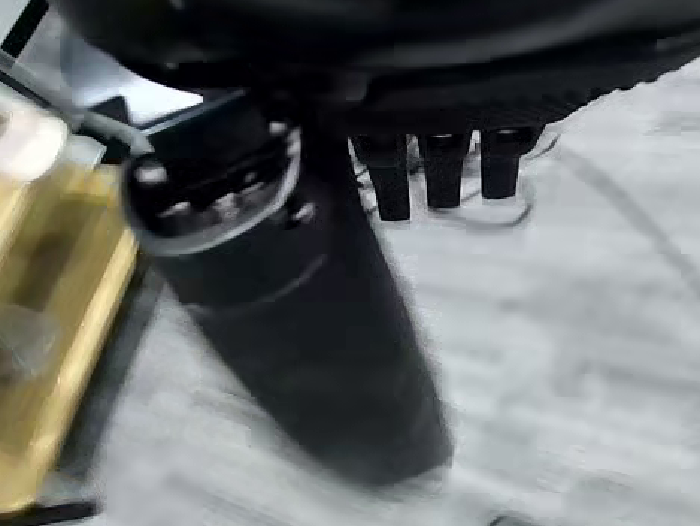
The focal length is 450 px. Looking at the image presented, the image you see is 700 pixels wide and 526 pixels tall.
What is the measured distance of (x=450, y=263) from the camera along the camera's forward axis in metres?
0.67

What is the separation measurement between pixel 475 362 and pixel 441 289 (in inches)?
4.61

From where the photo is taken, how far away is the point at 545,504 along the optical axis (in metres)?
0.52

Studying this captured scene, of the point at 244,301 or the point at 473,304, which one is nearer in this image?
the point at 244,301

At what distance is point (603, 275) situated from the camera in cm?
57.1

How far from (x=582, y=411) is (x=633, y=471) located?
7.8cm

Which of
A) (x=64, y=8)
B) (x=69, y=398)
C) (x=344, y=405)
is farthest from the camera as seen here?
(x=69, y=398)

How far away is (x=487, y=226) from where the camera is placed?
2.167 ft

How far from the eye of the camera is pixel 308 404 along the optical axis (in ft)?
0.25

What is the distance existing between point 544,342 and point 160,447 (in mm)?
628

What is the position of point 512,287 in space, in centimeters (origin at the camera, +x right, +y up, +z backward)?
(23.0, -3.5, -61.5)

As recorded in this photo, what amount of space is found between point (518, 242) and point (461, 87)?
0.62 meters

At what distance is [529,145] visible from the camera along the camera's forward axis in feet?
0.32

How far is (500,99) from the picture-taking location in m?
0.06

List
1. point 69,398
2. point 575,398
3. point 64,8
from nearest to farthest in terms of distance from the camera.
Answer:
point 64,8
point 575,398
point 69,398

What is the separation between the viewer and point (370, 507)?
605 mm

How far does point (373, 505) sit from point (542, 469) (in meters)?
0.22

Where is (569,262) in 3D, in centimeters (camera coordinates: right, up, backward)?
(30.3, 0.1, -59.4)

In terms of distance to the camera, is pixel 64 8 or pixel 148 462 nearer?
pixel 64 8

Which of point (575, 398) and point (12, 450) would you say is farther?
point (12, 450)

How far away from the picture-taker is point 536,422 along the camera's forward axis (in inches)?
21.56

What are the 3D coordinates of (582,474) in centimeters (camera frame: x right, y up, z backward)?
(27.2, -24.6, -51.0)

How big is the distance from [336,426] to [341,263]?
0.104ft
